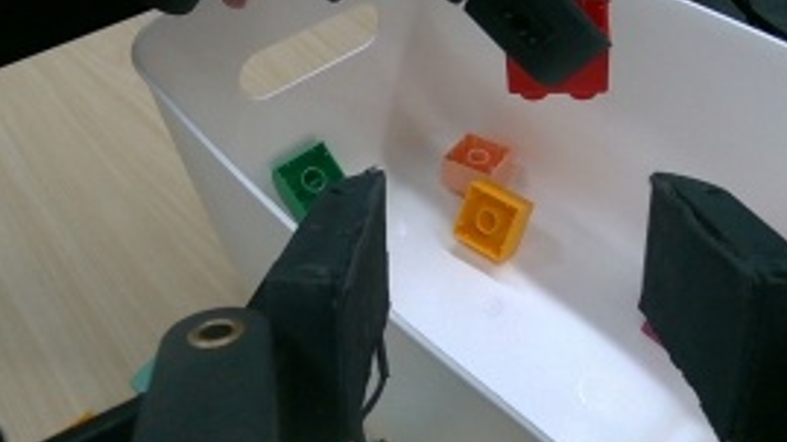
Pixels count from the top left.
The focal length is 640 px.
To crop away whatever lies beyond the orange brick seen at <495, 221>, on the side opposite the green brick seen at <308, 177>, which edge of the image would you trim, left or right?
right

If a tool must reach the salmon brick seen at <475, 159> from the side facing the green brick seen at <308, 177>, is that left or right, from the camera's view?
left

